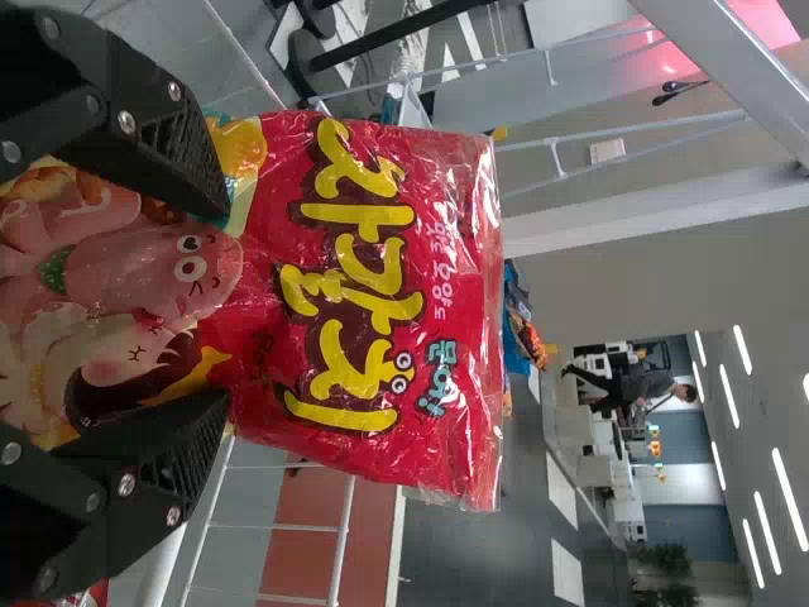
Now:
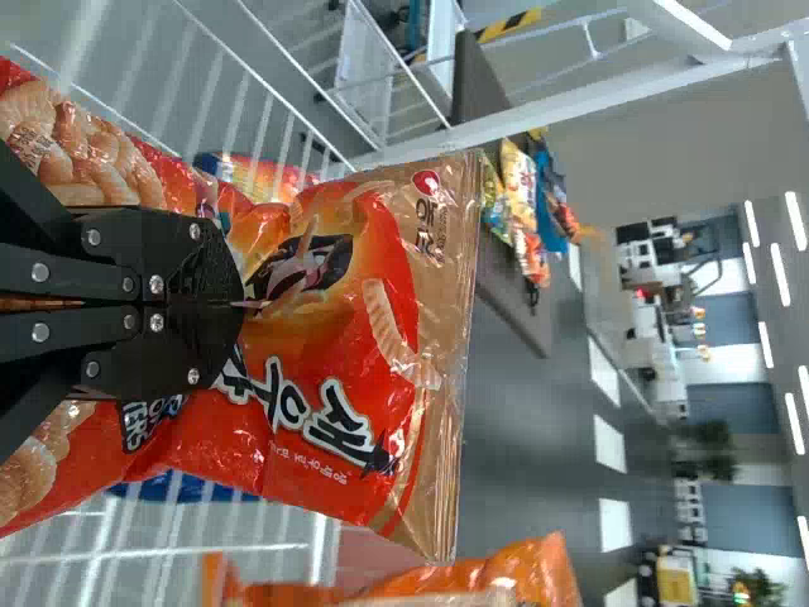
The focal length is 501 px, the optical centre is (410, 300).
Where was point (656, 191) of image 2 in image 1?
[621, 312]
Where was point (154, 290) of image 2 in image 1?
moved
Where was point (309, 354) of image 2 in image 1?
moved
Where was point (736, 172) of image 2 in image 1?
[700, 299]
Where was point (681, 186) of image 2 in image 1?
[646, 309]
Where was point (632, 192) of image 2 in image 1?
[597, 312]
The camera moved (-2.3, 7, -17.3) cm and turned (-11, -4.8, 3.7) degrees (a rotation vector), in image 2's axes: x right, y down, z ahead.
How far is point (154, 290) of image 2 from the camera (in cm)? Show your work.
In image 1: it moved, so can't triangulate
Depth by eye ≈ 12.4 cm
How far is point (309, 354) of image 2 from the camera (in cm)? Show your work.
In image 1: it moved, so can't triangulate
Depth by eye ≈ 14.6 cm
